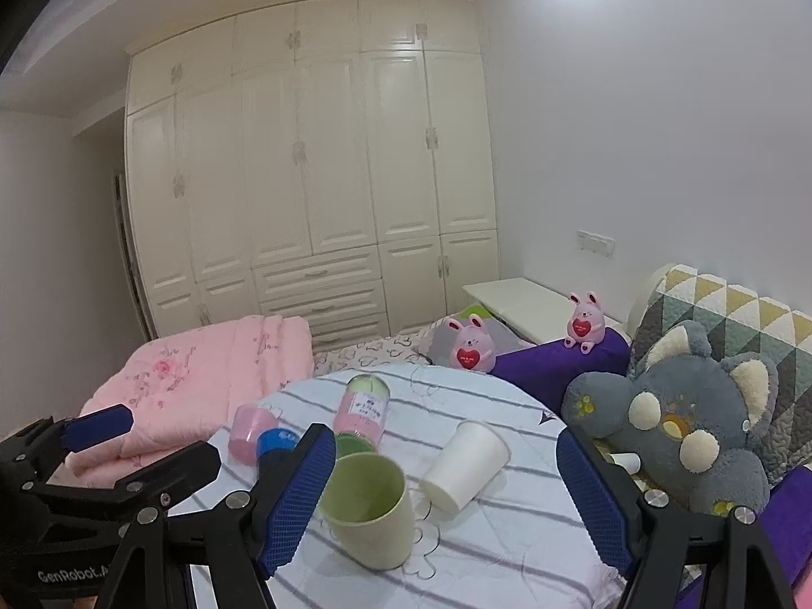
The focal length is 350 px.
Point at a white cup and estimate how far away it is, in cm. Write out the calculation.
Location: (476, 452)
Edges: (430, 500), (495, 430)
Apparent size = sqrt((495 - 430)**2 + (500 - 430)**2) = 96 px
Actual size ~ 9.9 cm
Distance from the camera = focal length * actual size / apparent size = 350 * 9.9 / 96 = 36.1 cm
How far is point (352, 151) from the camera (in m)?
1.75
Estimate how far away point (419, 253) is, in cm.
211.5
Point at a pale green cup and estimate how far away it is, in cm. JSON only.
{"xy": [367, 509], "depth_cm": 30.4}
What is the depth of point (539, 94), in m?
1.37
